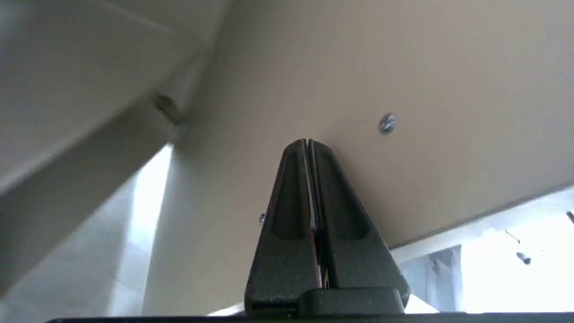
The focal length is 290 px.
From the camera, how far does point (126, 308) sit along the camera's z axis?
0.562 m

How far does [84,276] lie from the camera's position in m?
0.544

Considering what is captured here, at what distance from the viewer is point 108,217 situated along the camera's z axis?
1.997 ft

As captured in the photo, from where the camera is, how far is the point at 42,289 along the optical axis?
0.503 meters

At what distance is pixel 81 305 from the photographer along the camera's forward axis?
52.2 centimetres

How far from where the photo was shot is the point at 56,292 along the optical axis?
512 mm

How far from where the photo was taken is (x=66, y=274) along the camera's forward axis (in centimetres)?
53.0

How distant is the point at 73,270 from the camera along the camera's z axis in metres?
0.539

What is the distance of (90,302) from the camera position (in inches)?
20.88
